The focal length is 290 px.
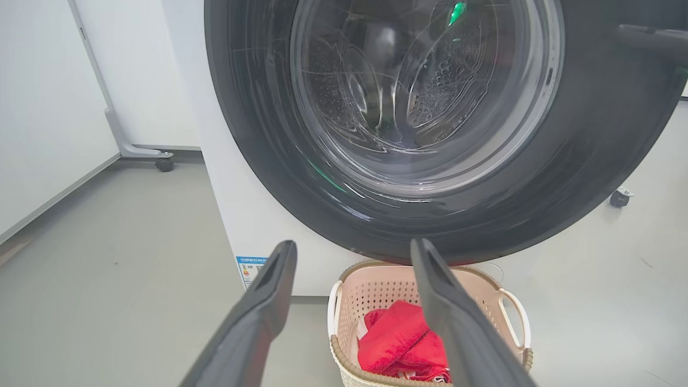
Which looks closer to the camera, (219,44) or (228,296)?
(219,44)

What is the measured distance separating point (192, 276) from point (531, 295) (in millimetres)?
761

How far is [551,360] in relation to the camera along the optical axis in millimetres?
540

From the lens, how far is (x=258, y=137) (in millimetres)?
396

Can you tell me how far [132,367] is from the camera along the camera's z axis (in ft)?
1.312

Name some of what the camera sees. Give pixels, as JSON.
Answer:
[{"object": "washing machine door", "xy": [594, 167]}]

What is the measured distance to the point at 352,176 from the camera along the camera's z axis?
0.425 m

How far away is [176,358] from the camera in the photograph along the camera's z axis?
1.387 ft

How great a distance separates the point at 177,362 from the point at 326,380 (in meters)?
0.229

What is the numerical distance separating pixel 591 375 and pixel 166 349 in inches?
30.94

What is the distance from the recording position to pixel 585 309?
667 millimetres

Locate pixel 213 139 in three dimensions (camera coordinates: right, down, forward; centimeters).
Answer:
(-19.1, -7.9, 43.6)

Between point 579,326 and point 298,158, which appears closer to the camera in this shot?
point 298,158

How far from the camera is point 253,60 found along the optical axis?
0.359m

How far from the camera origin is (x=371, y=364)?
0.378 metres

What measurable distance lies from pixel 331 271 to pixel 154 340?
0.305 m

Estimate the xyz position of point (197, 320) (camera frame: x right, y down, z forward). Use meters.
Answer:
(-0.248, 0.215, 0.477)
